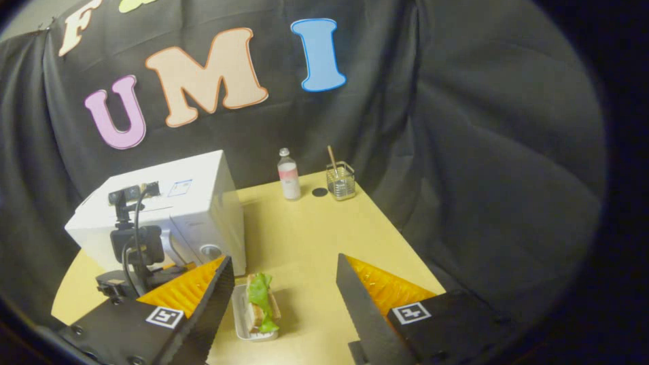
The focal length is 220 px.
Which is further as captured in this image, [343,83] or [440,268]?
[440,268]

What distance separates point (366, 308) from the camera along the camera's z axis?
92 millimetres

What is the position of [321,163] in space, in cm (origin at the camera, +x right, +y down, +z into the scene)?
(-0.9, -8.3, 84.4)

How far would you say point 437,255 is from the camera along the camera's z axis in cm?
99.1

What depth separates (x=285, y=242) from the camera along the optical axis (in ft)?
1.845

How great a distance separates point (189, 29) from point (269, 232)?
77.7 centimetres

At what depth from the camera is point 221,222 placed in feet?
1.209

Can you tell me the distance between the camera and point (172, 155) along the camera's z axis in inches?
25.42

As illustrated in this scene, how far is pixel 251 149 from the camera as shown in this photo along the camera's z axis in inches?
28.70

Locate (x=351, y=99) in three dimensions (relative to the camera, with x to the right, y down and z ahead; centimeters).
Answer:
(10.7, -33.0, 73.0)

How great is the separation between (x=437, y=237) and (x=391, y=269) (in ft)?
2.233

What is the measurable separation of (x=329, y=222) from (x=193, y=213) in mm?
391

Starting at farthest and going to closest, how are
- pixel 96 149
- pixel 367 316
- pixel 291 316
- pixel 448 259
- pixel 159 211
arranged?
pixel 448 259, pixel 96 149, pixel 291 316, pixel 159 211, pixel 367 316

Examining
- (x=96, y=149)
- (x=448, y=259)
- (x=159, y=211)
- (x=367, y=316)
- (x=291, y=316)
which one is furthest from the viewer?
(x=448, y=259)

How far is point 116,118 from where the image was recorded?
19.39 inches

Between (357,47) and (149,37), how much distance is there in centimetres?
72.8

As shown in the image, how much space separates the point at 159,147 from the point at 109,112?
0.284 m

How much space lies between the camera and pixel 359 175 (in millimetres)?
928

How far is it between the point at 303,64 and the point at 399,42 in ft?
1.378

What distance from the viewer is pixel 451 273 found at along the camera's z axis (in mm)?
900

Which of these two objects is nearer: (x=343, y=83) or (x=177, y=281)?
(x=177, y=281)

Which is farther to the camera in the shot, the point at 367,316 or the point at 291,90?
the point at 291,90

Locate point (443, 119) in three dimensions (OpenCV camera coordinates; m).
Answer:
(0.476, -0.259, 0.731)
